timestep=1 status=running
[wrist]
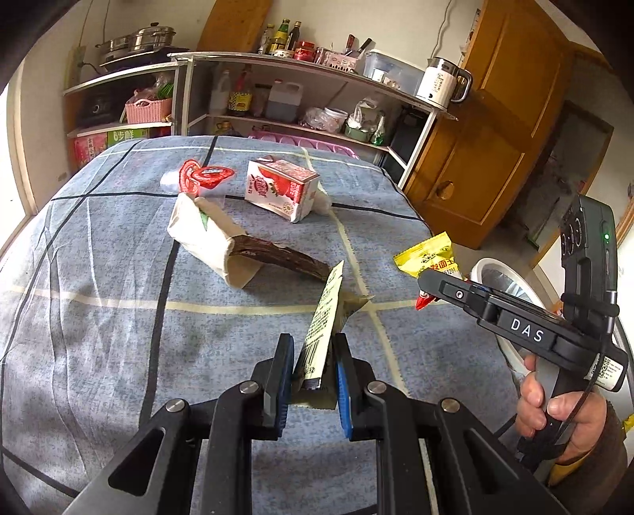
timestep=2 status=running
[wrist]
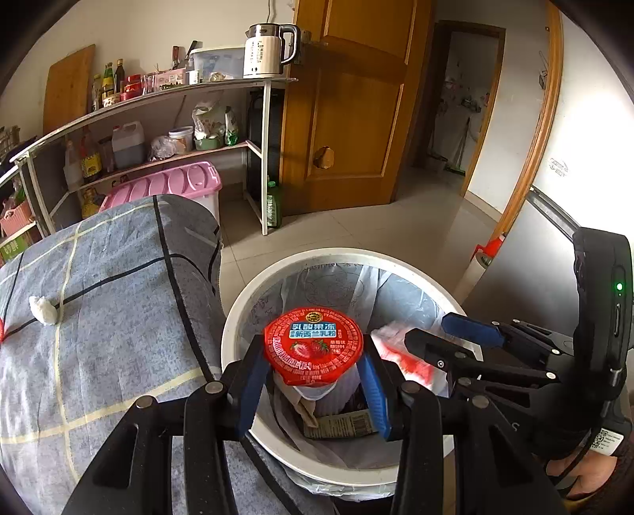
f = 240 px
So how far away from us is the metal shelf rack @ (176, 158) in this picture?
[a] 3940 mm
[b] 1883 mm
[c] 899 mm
[c] 899 mm
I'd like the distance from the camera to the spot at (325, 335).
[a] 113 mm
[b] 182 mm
[a] 113 mm
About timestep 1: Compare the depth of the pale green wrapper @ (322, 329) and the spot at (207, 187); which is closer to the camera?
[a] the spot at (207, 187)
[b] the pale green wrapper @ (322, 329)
[b] the pale green wrapper @ (322, 329)
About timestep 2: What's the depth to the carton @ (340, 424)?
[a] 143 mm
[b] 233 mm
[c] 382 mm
[b] 233 mm
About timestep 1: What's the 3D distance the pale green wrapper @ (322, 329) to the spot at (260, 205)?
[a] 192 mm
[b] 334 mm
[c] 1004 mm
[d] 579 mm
[a] 192 mm
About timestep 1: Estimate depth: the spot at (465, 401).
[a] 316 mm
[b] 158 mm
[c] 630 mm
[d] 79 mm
[b] 158 mm
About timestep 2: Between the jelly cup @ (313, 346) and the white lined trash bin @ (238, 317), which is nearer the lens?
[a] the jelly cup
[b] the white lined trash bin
[a] the jelly cup
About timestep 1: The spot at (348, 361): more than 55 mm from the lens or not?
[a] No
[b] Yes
[b] Yes
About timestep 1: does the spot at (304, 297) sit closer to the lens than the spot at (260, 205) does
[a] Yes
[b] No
[a] Yes
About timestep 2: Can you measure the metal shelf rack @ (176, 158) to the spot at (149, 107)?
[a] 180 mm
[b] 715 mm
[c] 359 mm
[c] 359 mm
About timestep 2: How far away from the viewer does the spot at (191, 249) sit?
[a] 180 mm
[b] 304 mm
[b] 304 mm
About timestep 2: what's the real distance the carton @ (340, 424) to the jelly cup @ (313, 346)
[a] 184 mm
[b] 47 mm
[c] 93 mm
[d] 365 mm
[a] 184 mm
